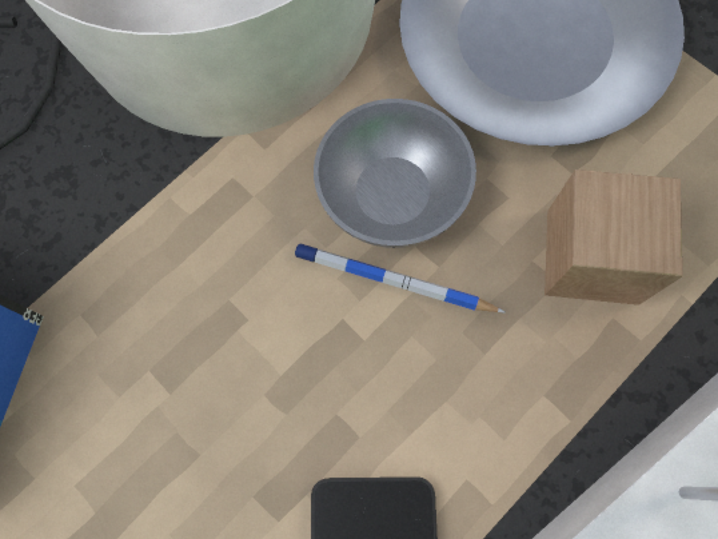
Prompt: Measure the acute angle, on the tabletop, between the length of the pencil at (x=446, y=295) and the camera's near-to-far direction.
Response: roughly 70°

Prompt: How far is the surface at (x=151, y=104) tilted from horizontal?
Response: roughly 84°

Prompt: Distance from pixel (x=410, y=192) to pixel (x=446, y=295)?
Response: roughly 7.2 cm

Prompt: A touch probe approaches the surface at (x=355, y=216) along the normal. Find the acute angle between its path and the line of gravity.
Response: roughly 39°

